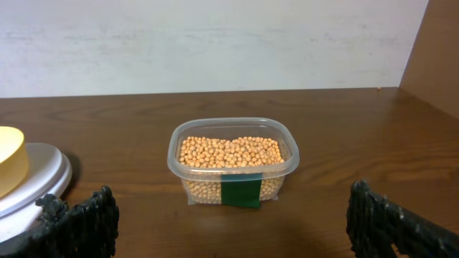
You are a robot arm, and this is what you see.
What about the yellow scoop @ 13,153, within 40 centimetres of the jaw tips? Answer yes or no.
yes
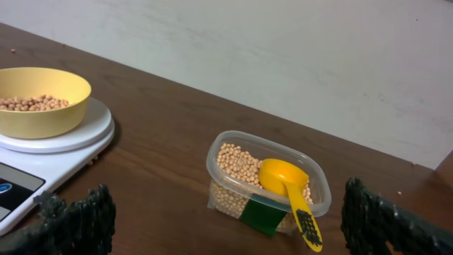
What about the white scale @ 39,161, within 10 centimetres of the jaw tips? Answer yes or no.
no
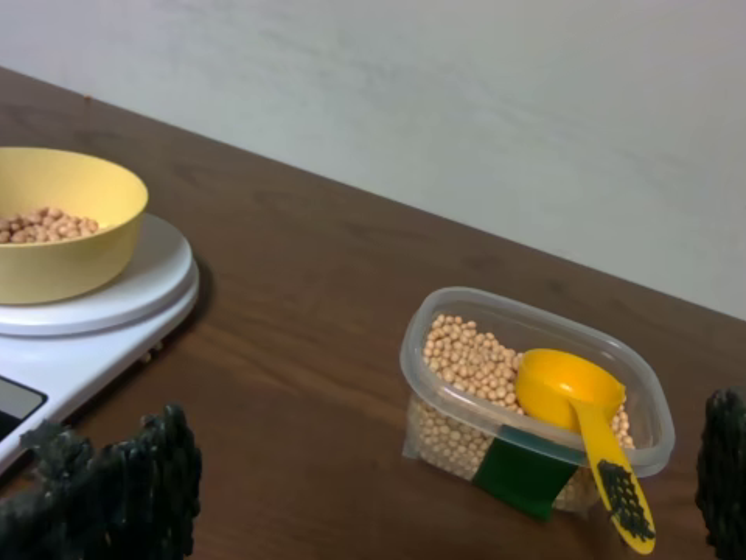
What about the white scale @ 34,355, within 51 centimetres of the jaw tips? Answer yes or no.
yes
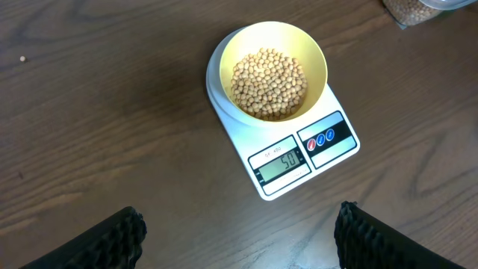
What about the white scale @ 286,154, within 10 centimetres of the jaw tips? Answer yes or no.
no
